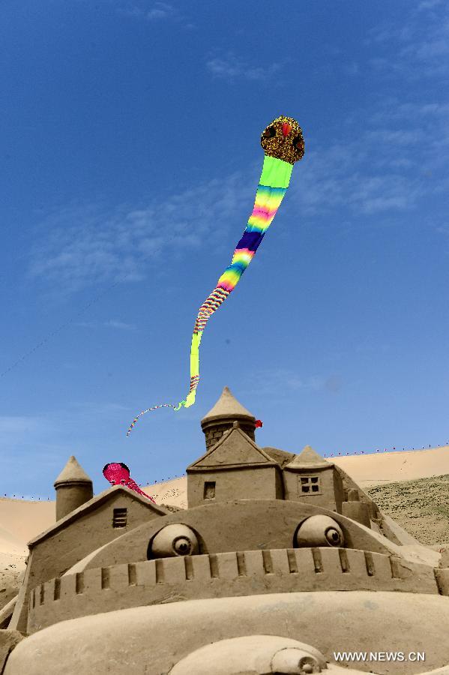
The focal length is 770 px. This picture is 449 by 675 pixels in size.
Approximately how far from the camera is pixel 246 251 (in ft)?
118

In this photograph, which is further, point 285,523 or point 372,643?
point 285,523

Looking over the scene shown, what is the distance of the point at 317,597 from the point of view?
1850cm

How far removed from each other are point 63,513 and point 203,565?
1161 cm

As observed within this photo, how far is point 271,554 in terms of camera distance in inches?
770

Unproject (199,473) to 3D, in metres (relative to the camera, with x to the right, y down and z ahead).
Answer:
(-0.84, 4.63, 26.16)

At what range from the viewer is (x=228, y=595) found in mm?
19062

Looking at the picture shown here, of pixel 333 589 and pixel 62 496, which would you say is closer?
pixel 333 589

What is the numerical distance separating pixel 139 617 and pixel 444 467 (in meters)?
59.4

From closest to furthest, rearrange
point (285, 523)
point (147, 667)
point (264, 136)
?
point (147, 667), point (285, 523), point (264, 136)

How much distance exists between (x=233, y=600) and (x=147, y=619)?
83.0 inches

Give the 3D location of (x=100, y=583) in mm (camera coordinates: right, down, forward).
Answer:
(-3221, 6355, 19906)

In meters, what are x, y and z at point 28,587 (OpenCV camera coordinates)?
(-6.26, 7.97, 24.52)

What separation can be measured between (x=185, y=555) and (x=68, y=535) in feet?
19.1

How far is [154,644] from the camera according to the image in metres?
17.6

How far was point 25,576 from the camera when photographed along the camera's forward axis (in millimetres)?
25281

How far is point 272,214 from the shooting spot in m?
35.4

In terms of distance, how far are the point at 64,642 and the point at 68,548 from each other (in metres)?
6.23

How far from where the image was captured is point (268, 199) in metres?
35.0

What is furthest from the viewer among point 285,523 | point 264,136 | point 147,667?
point 264,136

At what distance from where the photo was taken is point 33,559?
81.6 ft

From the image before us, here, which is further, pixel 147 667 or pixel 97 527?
pixel 97 527

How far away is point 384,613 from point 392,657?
117cm
